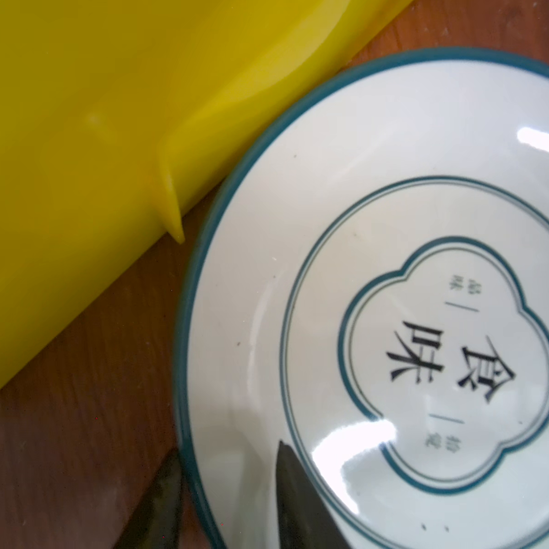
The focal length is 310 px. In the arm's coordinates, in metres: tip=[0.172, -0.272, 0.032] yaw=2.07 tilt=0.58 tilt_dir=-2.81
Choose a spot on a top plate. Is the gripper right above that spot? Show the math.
Top plate: at (430, 290)
Spot straight below the gripper: (227, 454)
Error right in the image ≈ 0.081 m
Error up in the image ≈ 0.050 m
Image right, in the arm's axes = (cos(yaw), sin(yaw)) = (cos(2.07), sin(2.07)) = (-0.479, 0.878)
Image up, in the arm's axes = (-sin(yaw), cos(yaw)) = (-0.878, -0.479)
Move = error right × image right + error up × image up = 0.081 × (-0.479, 0.878) + 0.050 × (-0.878, -0.479) = (-0.083, 0.047) m
Target = tip + move = (0.172, -0.272) + (-0.083, 0.047) = (0.089, -0.225) m
Distance to move = √((-0.083)² + 0.047²) = 0.095 m
Lined up (within 0.02 m)? 0.095 ≥ 0.02, so no
